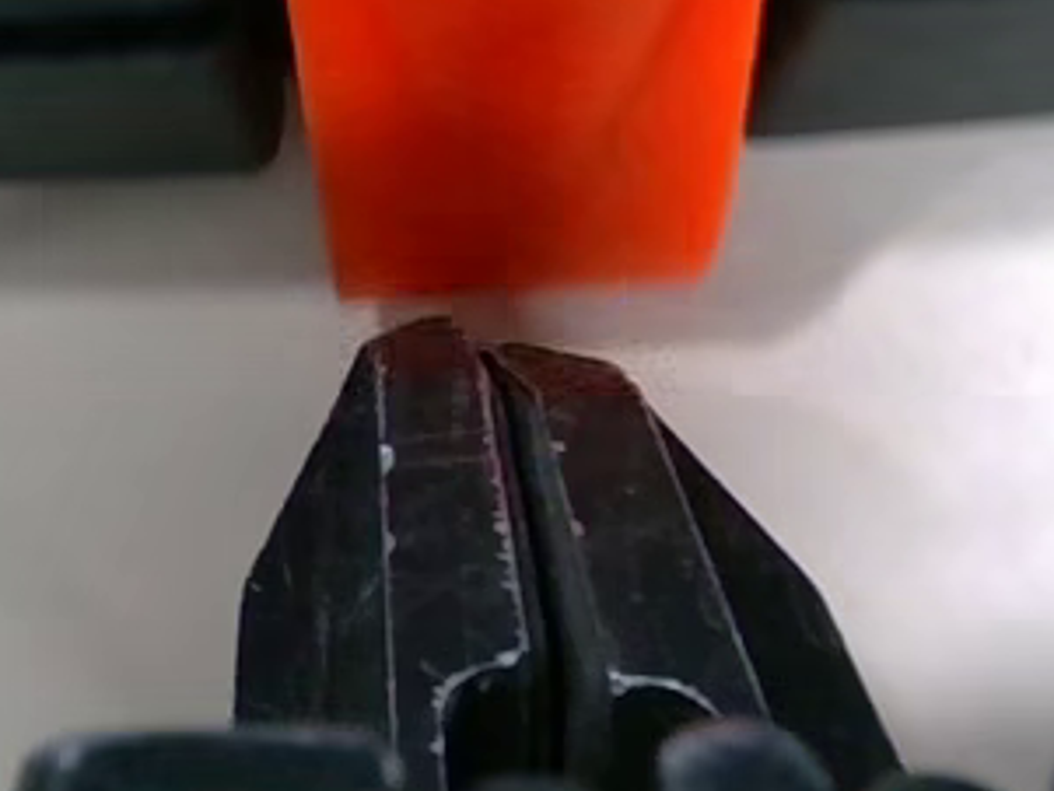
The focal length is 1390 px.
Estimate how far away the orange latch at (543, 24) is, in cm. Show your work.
Real size ≈ 2.5 cm
Opposite edges: (294, 41), (762, 11)
Size in pixels = √((762 - 294)² + (41 - 11)²) = 469 px
Distance from the camera = focal length · real size / size in pixels = 1390 · 2.5 / 469 = 7.4 cm
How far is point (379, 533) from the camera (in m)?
0.075
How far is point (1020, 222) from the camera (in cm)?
10.1
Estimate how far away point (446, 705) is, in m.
0.062
